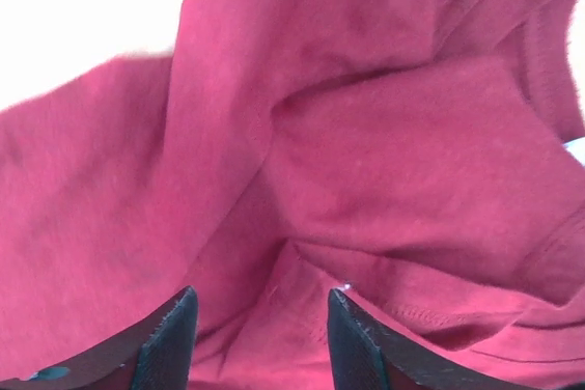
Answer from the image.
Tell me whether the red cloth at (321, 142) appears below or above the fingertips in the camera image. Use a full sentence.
In the camera image, the red cloth at (321, 142) is above the fingertips.
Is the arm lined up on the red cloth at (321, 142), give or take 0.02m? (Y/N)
N
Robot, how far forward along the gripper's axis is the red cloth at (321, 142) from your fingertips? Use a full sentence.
In the gripper's forward direction, the gap from the tips to the red cloth at (321, 142) measures 0.053m.
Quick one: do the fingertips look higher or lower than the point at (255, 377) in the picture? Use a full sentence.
In the picture, the fingertips appear higher than the point at (255, 377).
